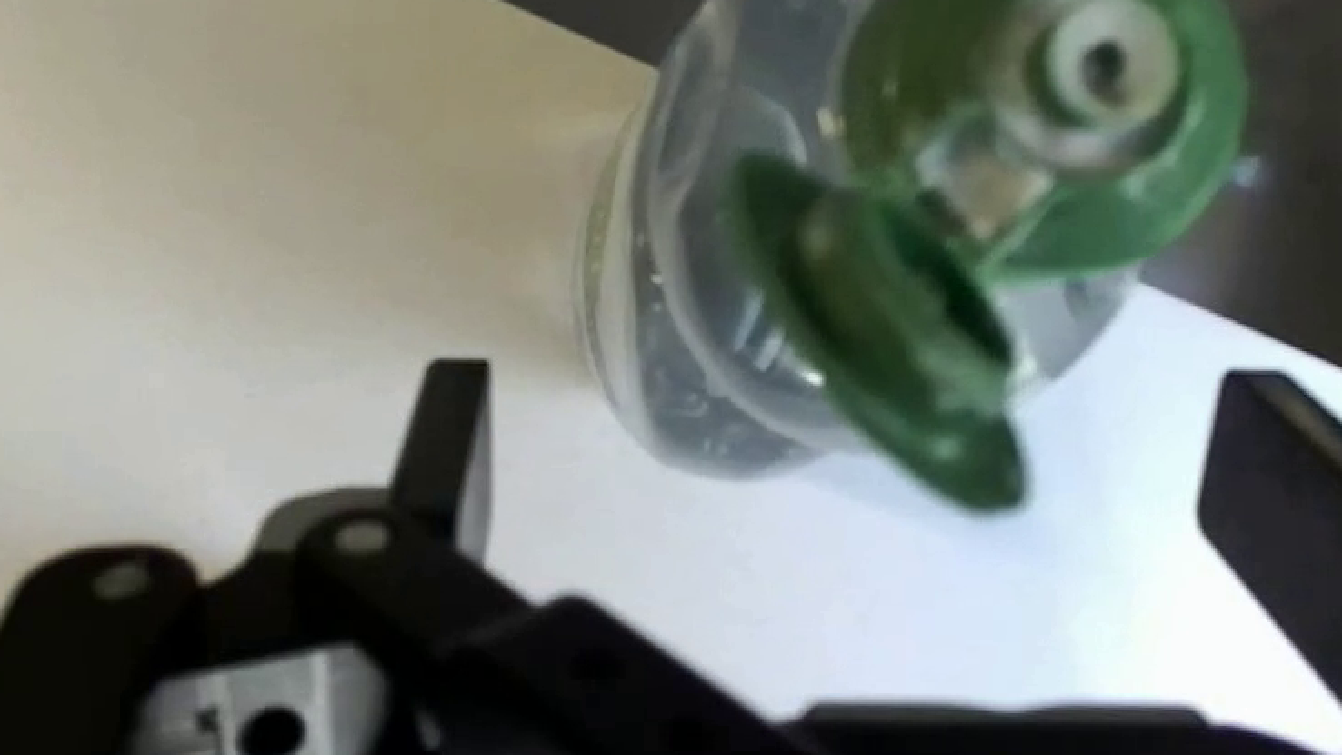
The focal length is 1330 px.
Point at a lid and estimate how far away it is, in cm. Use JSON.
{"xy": [886, 315], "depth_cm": 7.8}
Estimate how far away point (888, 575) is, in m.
0.324
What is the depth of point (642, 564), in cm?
31.8
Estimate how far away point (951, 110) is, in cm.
10.0
